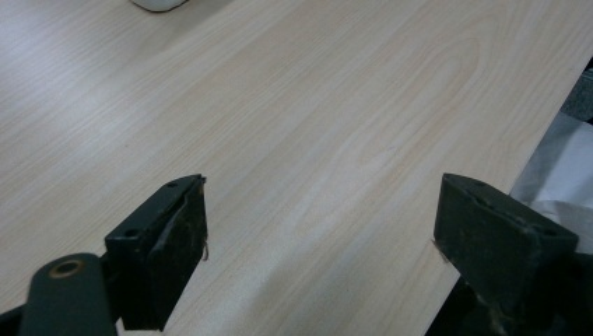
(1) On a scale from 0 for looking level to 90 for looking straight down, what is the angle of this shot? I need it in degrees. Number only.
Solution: 59
